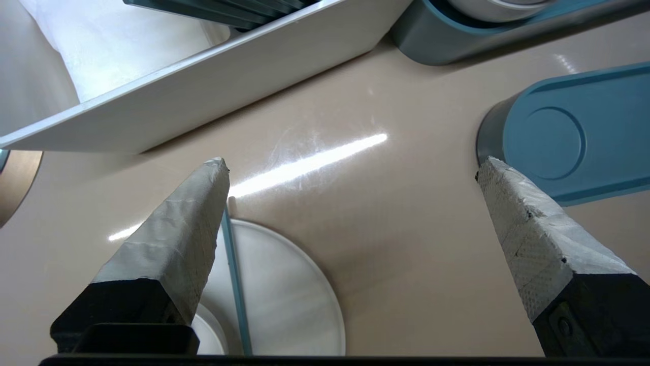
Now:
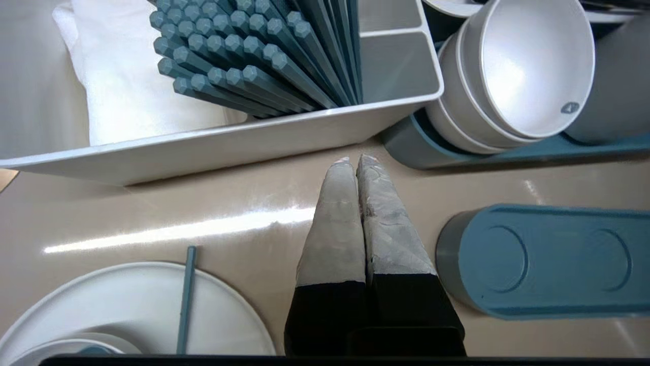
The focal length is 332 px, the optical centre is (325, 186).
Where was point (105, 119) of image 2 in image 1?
[90, 80]
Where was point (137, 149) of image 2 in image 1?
[125, 97]
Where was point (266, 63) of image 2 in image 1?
out of view
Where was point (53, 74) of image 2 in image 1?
[29, 49]
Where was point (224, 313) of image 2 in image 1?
[270, 256]
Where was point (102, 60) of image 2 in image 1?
[66, 15]
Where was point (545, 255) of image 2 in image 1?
[605, 128]
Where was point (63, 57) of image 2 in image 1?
[31, 27]
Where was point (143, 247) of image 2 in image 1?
hidden
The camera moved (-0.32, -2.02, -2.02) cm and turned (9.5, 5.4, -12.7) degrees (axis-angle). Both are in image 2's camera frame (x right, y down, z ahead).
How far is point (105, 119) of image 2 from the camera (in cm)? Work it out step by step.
Same point in image 1: (90, 80)
Lens distortion: small
Corrected for the turn = (90, 80) rotated by (-9.5, -5.4, 12.7) degrees = (78, 80)
Parallax in y = 80 − 119 = -39 px
Pixels from centre = 80 − 186 = -106 px
Depth = (focal length × move down − pixels from centre × move ahead) ÷ parallax = (332 × (-2.02) − (-106) × (-2.02)) ÷ (-39) = (-670.64 − 214.12) ÷ (-39) = -884.76 ÷ (-39) = 22.7 cm
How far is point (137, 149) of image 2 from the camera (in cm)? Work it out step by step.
Same point in image 1: (125, 97)
Lens distortion: small
Corrected for the turn = (125, 97) rotated by (-9.5, -5.4, 12.7) degrees = (109, 105)
Parallax in y = 105 − 149 = -44 px
Pixels from centre = 105 − 186 = -81 px
Depth = (focal length × move down − pixels from centre × move ahead) ÷ parallax = (332 × (-2.02) − (-81) × (-2.02)) ÷ (-44) = (-670.64 − 163.62) ÷ (-44) = -834.26 ÷ (-44) = 19.0 cm
